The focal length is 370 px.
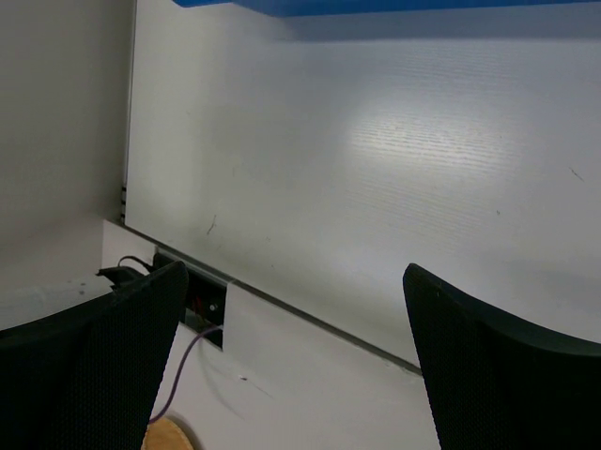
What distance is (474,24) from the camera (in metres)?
0.36

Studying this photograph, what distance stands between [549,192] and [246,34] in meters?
0.45

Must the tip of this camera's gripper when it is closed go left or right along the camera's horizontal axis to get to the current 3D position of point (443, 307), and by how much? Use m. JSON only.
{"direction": "right", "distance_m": 0.044}

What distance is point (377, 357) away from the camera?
17.98 inches

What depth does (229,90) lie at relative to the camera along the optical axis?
0.56 m

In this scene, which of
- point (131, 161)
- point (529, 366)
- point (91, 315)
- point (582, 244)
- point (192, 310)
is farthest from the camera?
point (131, 161)

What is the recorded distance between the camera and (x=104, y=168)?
779 mm

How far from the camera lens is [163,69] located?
2.144 feet

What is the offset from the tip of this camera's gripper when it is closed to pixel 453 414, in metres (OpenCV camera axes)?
(0.044, 0.032, -0.052)

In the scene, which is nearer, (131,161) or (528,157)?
(528,157)

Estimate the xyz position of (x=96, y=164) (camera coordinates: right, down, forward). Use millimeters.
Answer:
(-444, -121, 763)

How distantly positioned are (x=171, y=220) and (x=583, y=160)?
61.6 cm

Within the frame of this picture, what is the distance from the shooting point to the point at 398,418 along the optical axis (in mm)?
448

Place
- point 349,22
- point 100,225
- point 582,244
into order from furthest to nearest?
point 100,225 > point 349,22 > point 582,244

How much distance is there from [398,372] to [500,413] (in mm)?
403

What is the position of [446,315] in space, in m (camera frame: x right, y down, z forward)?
(0.038, 0.026, 0.102)

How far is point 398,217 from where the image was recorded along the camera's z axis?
0.43 metres

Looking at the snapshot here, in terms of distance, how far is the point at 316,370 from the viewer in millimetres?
513

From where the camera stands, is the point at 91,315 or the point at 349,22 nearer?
the point at 91,315

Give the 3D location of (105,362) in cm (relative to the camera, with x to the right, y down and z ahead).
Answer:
(-5.0, 3.5, 9.0)

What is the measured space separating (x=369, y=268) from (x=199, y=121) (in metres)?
0.38

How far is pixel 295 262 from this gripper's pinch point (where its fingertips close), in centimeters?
37.6

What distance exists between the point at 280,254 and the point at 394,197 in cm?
19.4

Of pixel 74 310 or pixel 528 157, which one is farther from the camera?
pixel 528 157

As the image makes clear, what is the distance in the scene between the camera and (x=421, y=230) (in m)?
0.41

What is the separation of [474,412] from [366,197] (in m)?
0.38

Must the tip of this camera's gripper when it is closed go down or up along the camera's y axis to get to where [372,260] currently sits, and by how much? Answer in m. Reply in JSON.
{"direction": "down", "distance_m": 0.027}
